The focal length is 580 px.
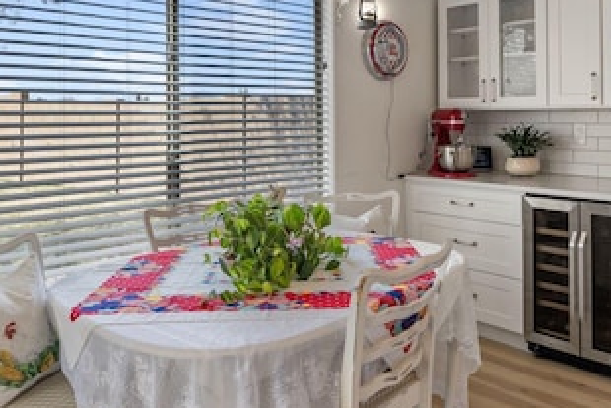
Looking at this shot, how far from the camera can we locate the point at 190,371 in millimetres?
1406

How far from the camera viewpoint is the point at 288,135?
3.24 metres

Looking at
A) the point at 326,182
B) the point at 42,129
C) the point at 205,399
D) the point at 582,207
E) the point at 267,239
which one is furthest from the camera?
the point at 326,182

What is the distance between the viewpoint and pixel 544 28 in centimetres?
325

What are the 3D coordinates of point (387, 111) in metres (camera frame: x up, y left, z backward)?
(0.60, -0.53, -3.63)

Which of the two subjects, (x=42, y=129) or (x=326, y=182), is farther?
(x=326, y=182)

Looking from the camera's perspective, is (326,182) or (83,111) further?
(326,182)

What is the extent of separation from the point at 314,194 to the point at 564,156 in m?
1.61

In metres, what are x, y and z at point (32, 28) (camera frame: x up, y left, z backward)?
(0.70, 1.06, -2.31)

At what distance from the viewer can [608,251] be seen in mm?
2871

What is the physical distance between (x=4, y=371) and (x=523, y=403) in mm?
2160

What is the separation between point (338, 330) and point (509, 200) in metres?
2.00

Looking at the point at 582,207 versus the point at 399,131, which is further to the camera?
the point at 399,131

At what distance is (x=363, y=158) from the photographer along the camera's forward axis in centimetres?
354

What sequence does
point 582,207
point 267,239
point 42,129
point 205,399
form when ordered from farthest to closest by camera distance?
point 582,207
point 42,129
point 267,239
point 205,399

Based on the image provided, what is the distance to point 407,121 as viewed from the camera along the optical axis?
377cm

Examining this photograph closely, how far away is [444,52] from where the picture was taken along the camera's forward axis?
3803 mm

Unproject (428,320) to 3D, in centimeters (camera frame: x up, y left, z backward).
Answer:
(-34, -38, -180)

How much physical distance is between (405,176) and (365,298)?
7.64ft

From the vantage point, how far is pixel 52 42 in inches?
93.0

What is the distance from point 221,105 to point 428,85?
1.61m

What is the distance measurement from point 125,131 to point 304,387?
5.10ft

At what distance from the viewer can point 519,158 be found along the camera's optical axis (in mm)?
3440
